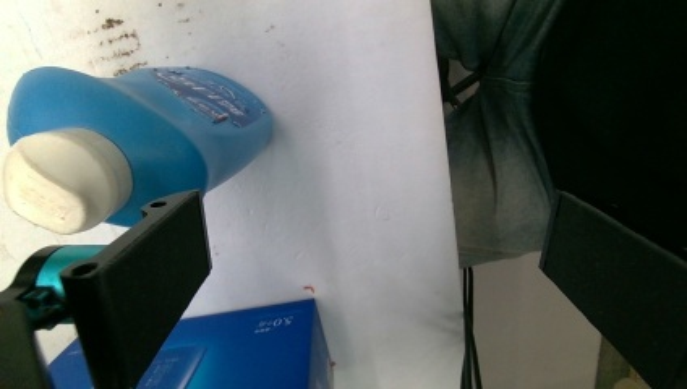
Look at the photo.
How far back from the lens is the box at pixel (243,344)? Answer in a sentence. The box at pixel (243,344) has a depth from the camera of 0.301m.
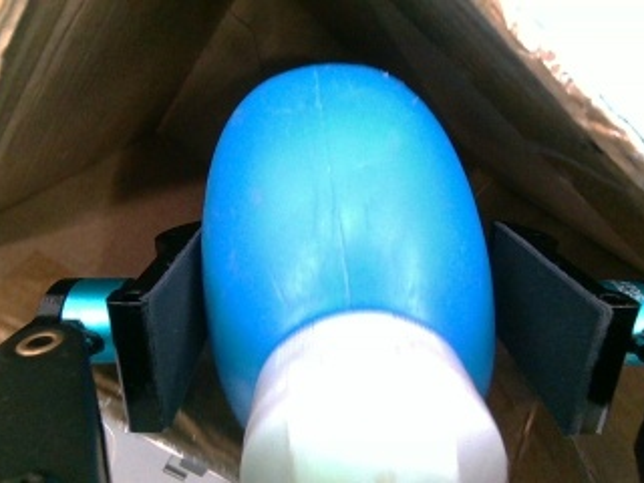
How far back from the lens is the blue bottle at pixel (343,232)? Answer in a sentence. The blue bottle at pixel (343,232) has a depth from the camera of 0.069m.
